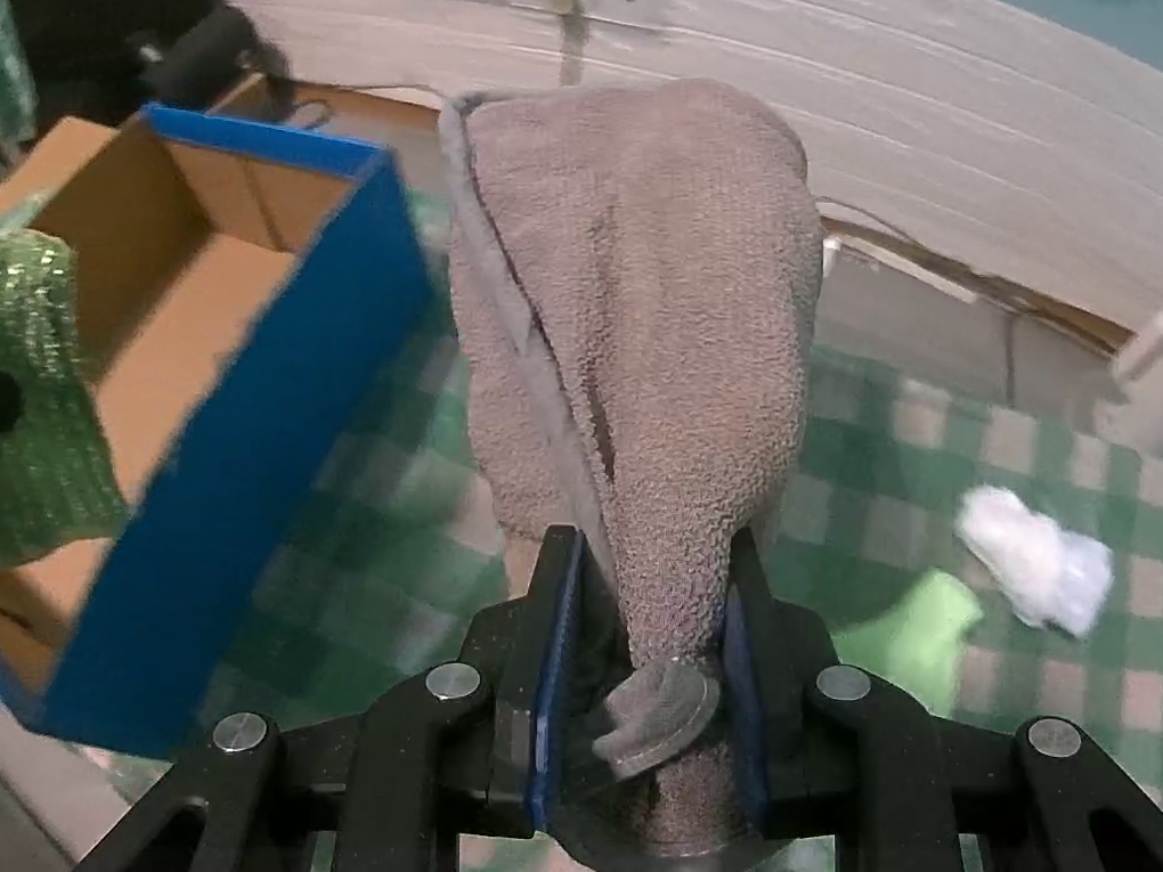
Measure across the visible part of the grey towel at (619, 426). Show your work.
True size ≈ 6.3 cm
Opposite edges: (471, 436), (801, 414)
Size in pixels = √((801 − 471)² + (436 − 414)²) = 331 px
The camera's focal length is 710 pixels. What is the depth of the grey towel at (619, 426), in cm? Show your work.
Distance = focal length × true size / size in pixels = 710 × 6.3 / 331 = 13.5 cm
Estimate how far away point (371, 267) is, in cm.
33.0
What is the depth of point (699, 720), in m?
0.095
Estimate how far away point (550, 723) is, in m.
0.072
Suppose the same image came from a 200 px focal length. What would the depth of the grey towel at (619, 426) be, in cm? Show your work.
Distance = focal length × true size / size in pixels = 200 × 6.3 / 331 = 3.8 cm
